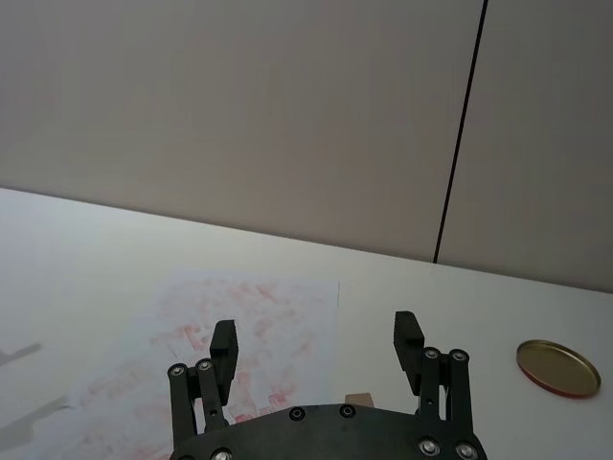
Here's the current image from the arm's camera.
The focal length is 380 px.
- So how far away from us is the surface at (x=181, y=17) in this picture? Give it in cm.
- Approximately 47.5 cm.
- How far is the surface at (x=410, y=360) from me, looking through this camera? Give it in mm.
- Approximately 154 mm.
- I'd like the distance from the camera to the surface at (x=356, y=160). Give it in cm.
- Approximately 48.4 cm.
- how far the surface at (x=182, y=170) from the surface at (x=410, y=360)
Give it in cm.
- Approximately 49.5 cm.
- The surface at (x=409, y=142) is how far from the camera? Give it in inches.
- Approximately 17.9 in.
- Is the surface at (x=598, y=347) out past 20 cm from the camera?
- Yes.
